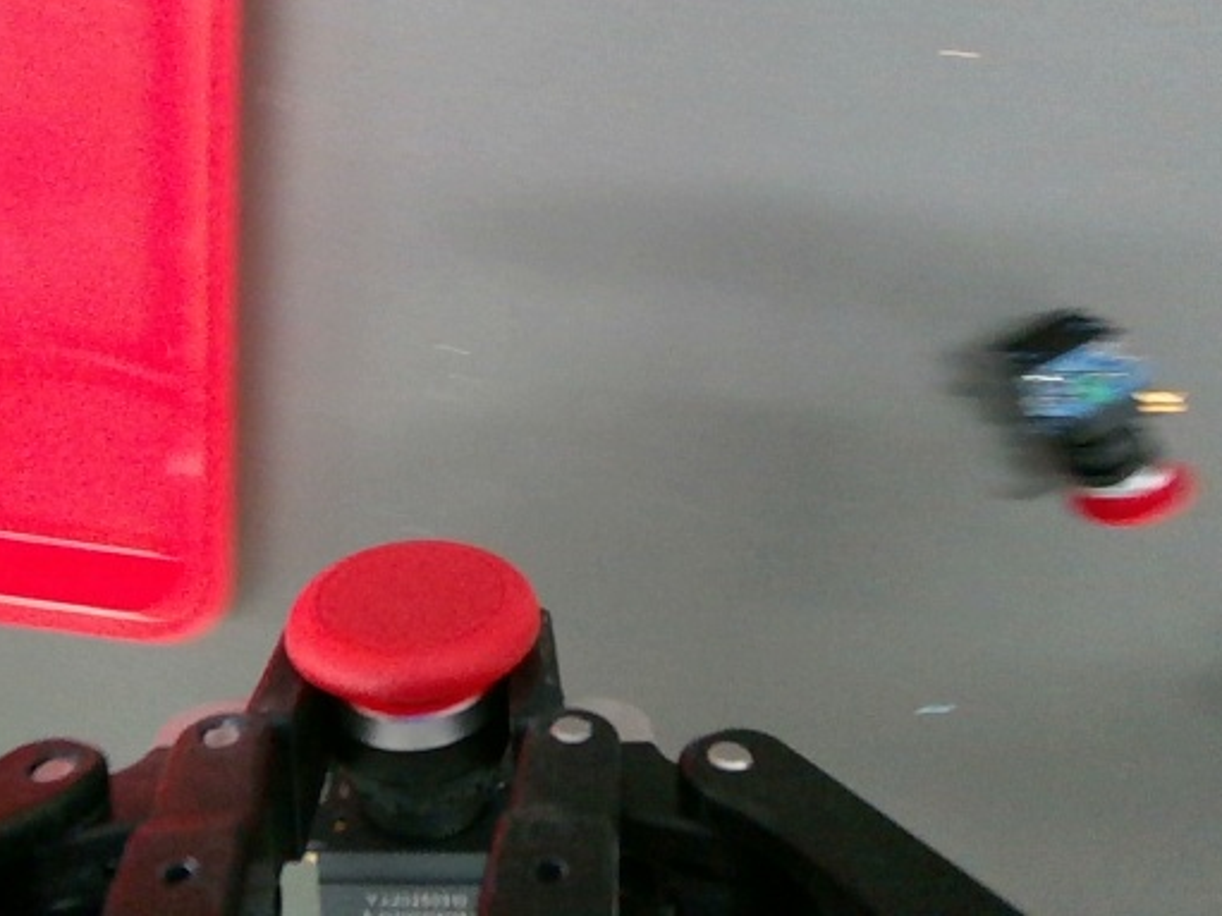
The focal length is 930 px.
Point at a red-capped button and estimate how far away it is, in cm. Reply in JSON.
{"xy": [414, 625], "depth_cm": 13.4}
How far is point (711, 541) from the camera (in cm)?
39.7
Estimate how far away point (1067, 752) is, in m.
0.431
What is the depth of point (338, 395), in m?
0.378
